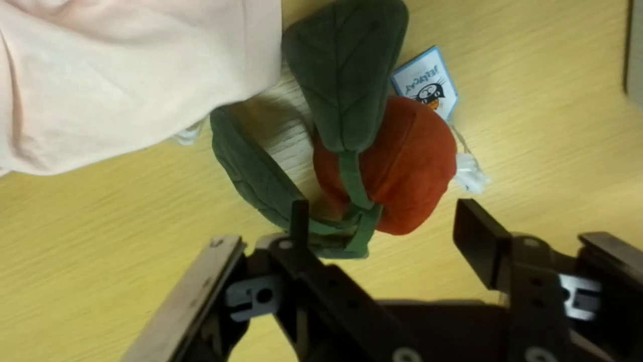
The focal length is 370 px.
Q1. What's the distance between the peach plush toy at (419, 166) and the pink cloth at (125, 75)?
A1. 17.0 centimeters.

Q2. Distance from camera to the peach plush toy at (419, 166) minus distance to the spot at pixel (182, 346): what is it?
A2. 10.9 centimeters.

Q3. Could you tell me how far apart the spot at pixel (146, 316) and the spot at pixel (344, 67) really are?
A3. 27.8 centimeters.

Q4. Compute the depth of the pink cloth at (125, 75) in camera coordinates.
A4. 20.8 centimeters.

Q5. Find which of the spot at pixel (332, 94) and the spot at pixel (69, 229) lies farther from the camera.
A5. The spot at pixel (69, 229).

Q6. I want the one farther from the camera, the spot at pixel (146, 316) or the spot at pixel (344, 67).
A6. The spot at pixel (146, 316).

Q7. Tell me how far it is between the spot at pixel (489, 138) and the spot at pixel (69, 229).
A7. 30.4 centimeters.

